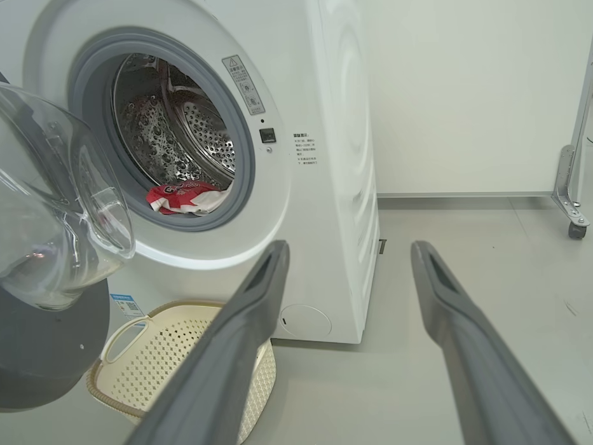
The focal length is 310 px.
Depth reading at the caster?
The camera is 751 millimeters from the caster.
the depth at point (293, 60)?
Around 395 millimeters.
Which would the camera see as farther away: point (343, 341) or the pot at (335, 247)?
I don't see any pot in this image.
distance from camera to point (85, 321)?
420 millimeters or so.
